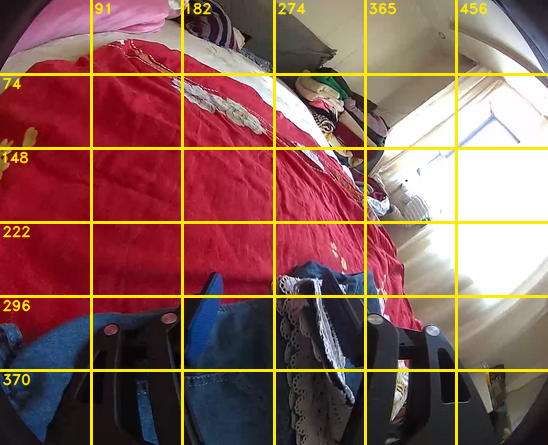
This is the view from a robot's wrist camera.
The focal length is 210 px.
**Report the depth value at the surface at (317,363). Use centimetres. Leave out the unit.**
11.1

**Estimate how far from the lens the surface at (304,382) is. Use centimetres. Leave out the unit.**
10.9

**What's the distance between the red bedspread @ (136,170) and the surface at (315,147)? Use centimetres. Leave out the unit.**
53.7

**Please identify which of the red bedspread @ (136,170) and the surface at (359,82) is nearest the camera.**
red bedspread @ (136,170)

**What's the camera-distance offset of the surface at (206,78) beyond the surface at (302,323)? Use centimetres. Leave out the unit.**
23.5

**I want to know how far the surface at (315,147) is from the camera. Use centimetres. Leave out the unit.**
58.1

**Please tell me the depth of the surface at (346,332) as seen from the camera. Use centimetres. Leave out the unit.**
7.9

